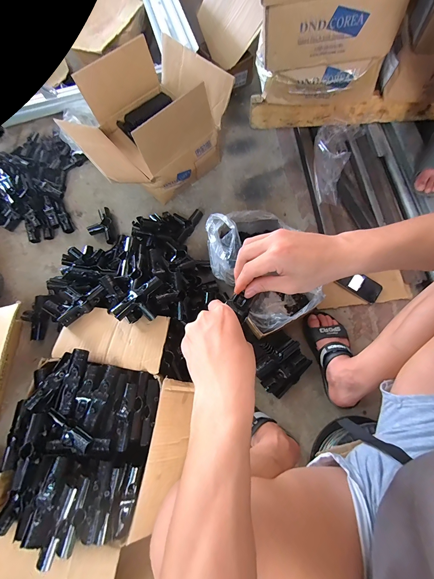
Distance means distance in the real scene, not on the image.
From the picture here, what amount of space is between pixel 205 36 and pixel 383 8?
775mm

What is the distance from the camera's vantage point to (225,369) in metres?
0.25

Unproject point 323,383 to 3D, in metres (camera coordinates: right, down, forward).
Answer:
(0.286, 0.252, 0.671)

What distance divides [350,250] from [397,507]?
0.31 metres

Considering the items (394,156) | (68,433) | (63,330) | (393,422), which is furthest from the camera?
(394,156)

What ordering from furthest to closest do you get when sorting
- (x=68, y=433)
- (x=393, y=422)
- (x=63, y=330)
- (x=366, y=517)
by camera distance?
(x=63, y=330) > (x=68, y=433) > (x=393, y=422) > (x=366, y=517)

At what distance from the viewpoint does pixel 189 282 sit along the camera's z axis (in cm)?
65.0

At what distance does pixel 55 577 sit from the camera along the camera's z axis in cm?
45.3

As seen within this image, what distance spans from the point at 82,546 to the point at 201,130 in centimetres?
105.0

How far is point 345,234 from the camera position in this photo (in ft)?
1.00

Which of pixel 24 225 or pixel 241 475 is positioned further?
pixel 24 225

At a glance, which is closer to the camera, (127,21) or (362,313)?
(362,313)

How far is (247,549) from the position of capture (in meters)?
0.19

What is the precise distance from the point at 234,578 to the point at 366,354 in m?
0.49

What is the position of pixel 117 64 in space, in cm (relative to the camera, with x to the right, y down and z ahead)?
(-32.2, -72.9, 81.2)

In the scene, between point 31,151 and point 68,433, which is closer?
point 68,433

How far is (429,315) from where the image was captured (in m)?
0.44

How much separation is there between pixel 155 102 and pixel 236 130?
1.046ft

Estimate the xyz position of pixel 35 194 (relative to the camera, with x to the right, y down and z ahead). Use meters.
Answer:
(-0.627, -0.327, 0.868)

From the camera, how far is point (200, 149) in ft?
2.71

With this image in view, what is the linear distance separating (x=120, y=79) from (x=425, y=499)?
1218mm

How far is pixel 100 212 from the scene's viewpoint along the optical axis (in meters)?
0.86

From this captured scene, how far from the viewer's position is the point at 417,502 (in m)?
0.28
